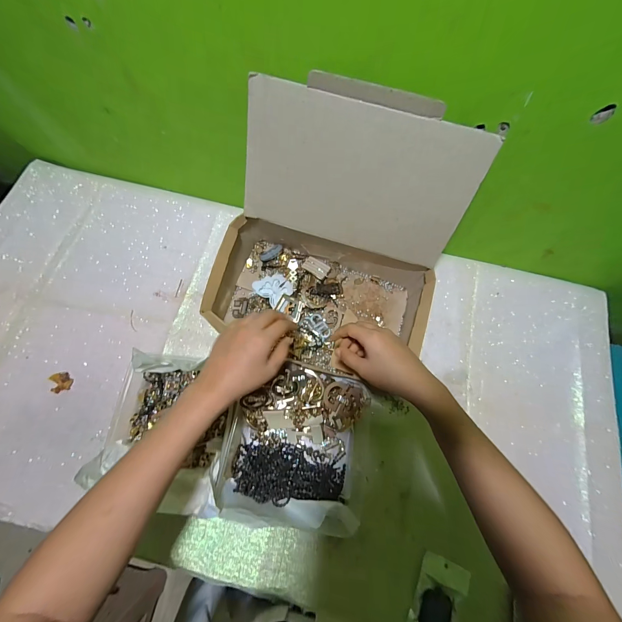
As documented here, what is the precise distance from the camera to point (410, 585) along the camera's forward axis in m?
0.430

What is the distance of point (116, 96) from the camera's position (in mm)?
439

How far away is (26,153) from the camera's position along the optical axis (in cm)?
61.2

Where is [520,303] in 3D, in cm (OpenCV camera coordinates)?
(39.3, -1.7, 56.1)

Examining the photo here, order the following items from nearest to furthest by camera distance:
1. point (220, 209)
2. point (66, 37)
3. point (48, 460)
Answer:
point (66, 37)
point (48, 460)
point (220, 209)

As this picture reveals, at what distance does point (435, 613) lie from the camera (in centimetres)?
41.9

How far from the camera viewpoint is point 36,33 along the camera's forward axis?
0.378 metres

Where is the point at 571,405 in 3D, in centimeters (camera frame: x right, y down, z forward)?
(43.0, 15.5, 49.9)

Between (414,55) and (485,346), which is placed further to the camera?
(485,346)

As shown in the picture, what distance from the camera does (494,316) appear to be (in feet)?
1.817

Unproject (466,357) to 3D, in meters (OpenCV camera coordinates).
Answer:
(0.277, 0.080, 0.533)

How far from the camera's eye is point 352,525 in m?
0.378

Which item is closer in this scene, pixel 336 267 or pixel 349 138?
pixel 349 138

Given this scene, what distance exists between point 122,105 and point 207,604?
76.6cm

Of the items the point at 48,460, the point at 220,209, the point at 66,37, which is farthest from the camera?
the point at 220,209

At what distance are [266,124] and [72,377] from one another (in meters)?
0.507

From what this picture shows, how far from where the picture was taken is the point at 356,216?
0.445 meters

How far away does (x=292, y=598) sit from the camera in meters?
0.420

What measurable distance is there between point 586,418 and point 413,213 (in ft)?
1.436

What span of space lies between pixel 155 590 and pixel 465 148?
54.05 inches

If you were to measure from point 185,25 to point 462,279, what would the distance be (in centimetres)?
56.7

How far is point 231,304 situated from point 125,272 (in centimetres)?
21.4
